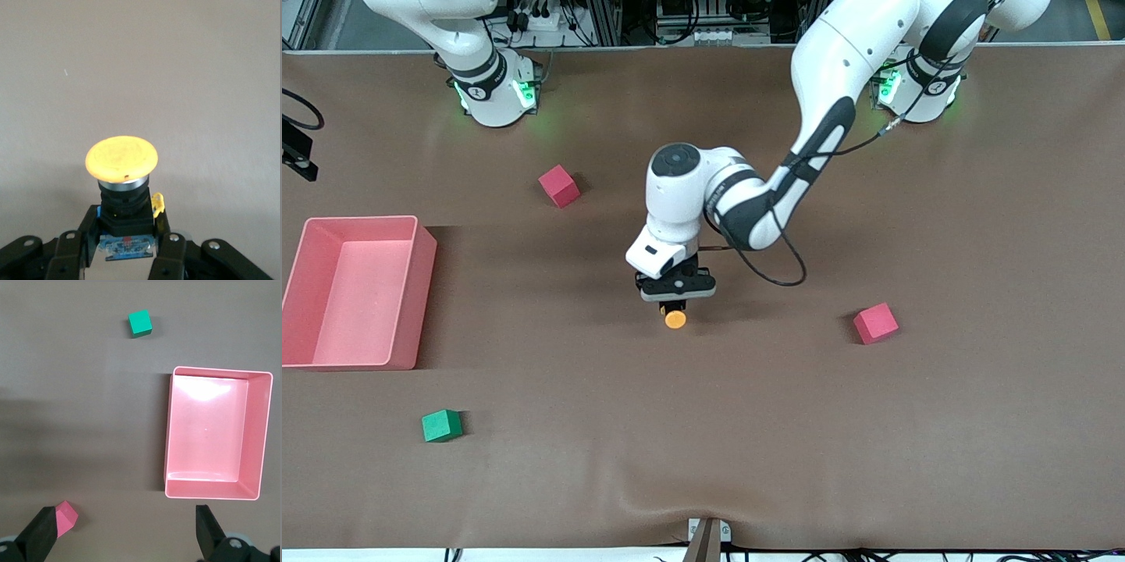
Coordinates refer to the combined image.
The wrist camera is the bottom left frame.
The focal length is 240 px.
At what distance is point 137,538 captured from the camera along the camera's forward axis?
70.1cm

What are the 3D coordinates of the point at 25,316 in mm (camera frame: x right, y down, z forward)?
(-301, -279, 620)

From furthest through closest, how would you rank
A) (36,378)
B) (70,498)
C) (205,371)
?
(70,498), (36,378), (205,371)

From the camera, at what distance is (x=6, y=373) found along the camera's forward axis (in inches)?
25.05

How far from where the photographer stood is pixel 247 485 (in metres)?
0.647

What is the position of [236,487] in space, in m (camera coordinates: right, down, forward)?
(0.273, 0.185, 0.661)

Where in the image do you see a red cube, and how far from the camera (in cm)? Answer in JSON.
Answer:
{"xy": [65, 515], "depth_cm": 61.6}

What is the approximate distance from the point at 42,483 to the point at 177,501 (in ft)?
1.286

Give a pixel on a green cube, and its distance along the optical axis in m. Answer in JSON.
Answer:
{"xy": [140, 324], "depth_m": 0.582}

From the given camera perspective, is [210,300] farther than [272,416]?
No

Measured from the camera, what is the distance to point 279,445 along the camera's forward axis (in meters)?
0.679

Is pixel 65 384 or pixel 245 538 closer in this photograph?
pixel 65 384

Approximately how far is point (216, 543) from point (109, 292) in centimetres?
65.5

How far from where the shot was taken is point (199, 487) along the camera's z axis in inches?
25.58

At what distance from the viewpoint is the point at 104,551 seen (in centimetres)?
70.4

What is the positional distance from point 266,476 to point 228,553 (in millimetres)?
690

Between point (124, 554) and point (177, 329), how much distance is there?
670 millimetres

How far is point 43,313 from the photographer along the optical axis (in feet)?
2.035

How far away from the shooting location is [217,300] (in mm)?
627
